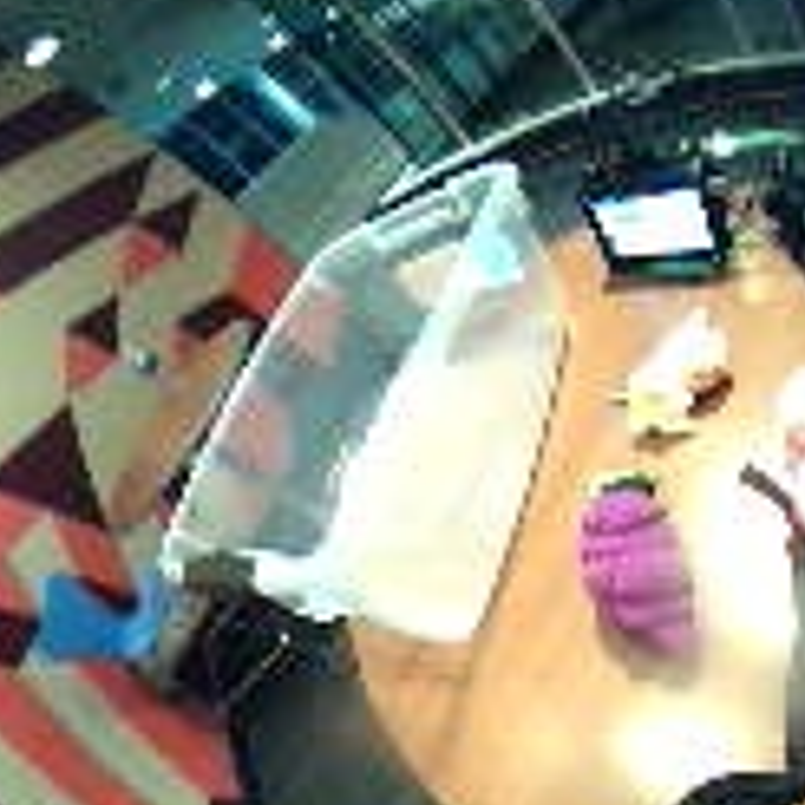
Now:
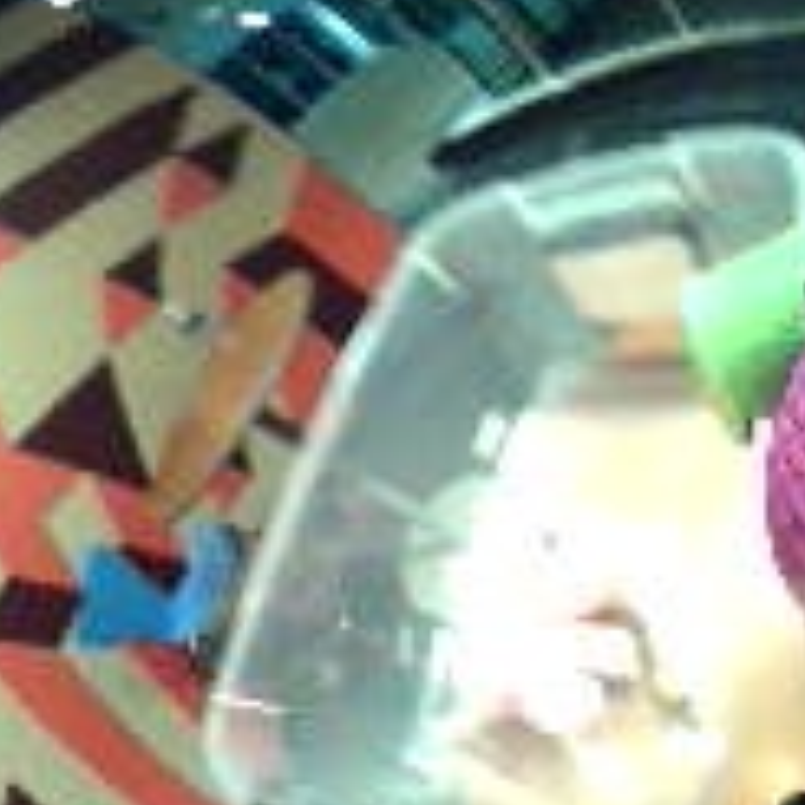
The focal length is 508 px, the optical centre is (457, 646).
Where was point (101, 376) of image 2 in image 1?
[62, 421]
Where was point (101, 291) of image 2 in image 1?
[63, 344]
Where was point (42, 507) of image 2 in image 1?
[5, 539]
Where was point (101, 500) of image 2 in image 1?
[59, 535]
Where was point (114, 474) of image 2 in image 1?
[71, 511]
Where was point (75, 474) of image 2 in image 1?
[36, 511]
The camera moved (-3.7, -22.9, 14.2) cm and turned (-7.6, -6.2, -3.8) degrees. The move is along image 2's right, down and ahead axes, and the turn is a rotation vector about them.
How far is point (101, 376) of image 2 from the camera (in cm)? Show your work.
In image 1: (62, 421)
Lens distortion: too large to triangulate
Depth by eye ~ 145.8 cm
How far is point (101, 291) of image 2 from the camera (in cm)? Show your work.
In image 1: (63, 344)
Lens distortion: too large to triangulate
Depth by eye ~ 133.6 cm
